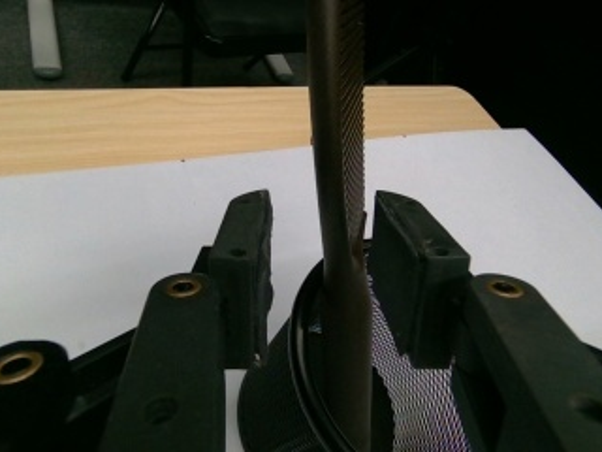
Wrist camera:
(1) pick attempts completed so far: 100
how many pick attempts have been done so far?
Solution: 100 pick attempts have been completed so far.
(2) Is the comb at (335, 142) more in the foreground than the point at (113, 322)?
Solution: yes
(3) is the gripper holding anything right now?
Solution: doesn't look like it, the fingers are open
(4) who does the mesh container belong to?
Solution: i can't tell who owns it from a photo.
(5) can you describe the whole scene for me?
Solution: a black gripper with open fingers is positioned around a tall dark object with a ridged, toothed side, which stands in a black mesh cup. the cup is on a white sheet over a light wood table. behind the table it's dark, with some chair legs and carpet visible.
